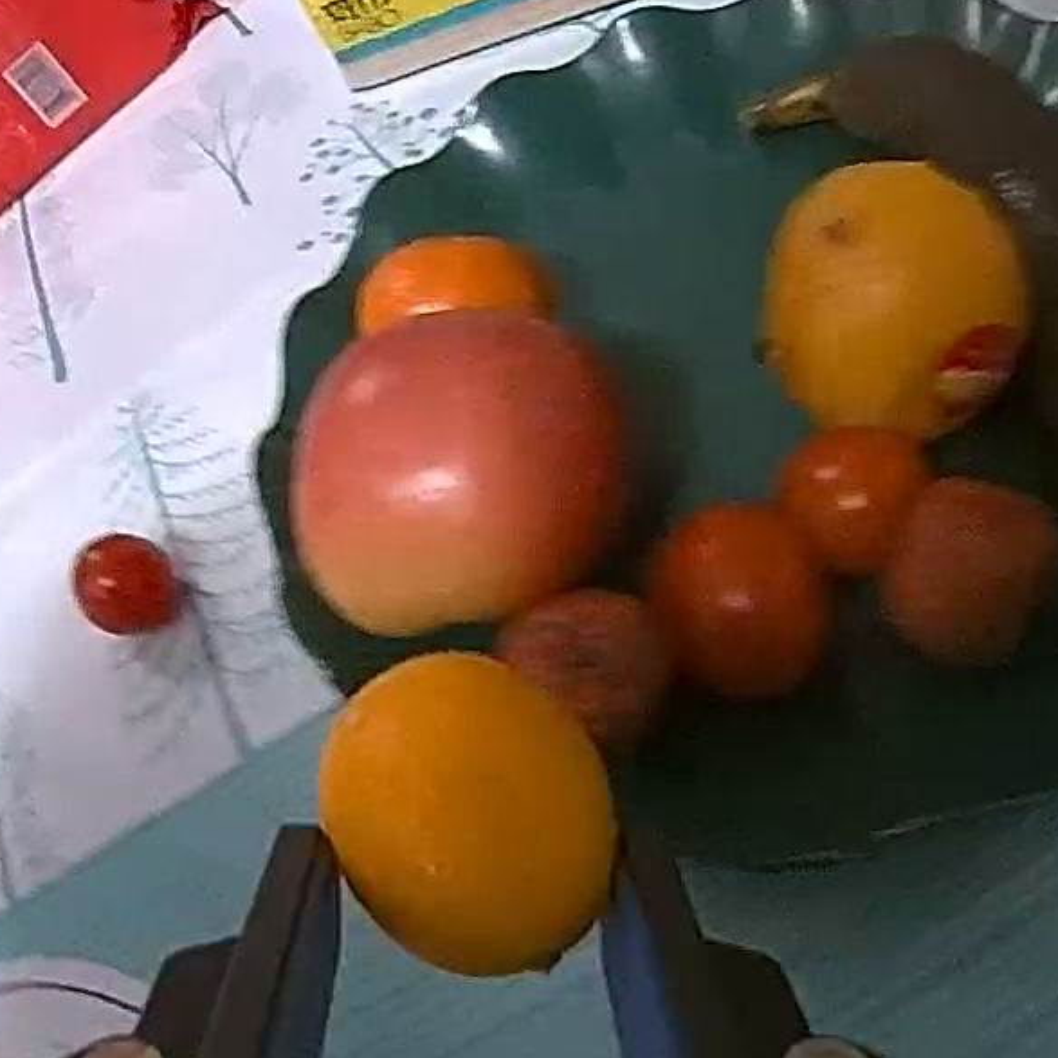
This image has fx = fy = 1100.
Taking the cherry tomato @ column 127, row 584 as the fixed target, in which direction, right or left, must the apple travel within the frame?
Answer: left
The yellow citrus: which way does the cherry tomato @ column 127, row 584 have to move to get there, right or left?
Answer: right
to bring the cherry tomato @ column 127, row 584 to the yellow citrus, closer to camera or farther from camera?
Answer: closer
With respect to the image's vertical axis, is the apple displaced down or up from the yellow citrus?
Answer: down
